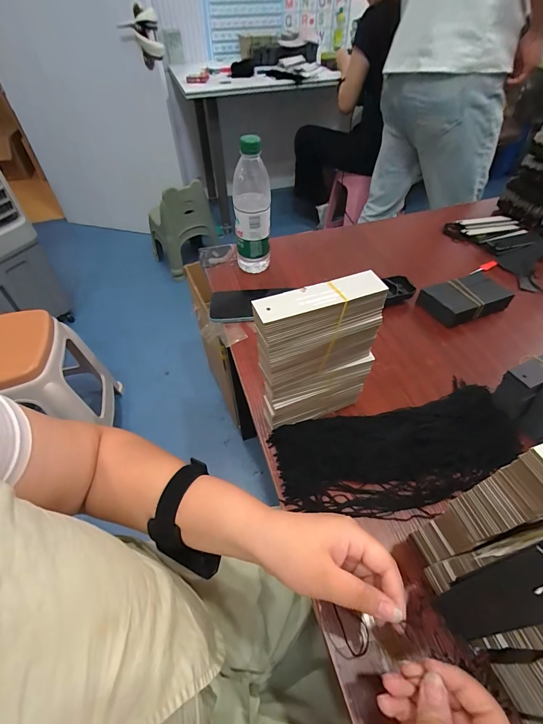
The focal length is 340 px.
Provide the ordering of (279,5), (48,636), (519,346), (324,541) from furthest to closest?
(279,5) → (519,346) → (324,541) → (48,636)

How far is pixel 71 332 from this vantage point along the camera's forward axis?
3.640ft

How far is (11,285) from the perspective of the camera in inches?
54.14

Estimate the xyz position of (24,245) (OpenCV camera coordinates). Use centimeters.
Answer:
(-100.7, -47.2, 137.6)

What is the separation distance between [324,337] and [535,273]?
580 mm

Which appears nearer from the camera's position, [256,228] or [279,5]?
[256,228]

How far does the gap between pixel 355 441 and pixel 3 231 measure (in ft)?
5.105

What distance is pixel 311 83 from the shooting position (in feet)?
5.042

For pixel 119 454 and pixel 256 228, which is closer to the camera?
pixel 119 454

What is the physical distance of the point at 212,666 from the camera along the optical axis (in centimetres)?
25.9

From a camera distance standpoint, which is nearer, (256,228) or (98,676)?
(98,676)

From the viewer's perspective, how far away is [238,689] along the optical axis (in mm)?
354

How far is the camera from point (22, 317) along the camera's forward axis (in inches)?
40.02

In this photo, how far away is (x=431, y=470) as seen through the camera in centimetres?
39.8

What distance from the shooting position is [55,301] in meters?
1.549

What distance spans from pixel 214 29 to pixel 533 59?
1477 millimetres

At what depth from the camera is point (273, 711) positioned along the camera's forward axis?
1.441 feet

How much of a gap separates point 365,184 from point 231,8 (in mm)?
1080

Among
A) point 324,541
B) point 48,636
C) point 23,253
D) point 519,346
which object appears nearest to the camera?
point 48,636

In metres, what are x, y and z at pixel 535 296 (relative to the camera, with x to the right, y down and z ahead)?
(0.479, -0.120, 0.614)

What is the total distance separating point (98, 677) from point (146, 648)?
1.48 inches

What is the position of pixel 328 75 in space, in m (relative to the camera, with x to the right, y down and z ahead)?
(0.253, -1.279, 1.511)

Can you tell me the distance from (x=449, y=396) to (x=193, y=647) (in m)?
0.403
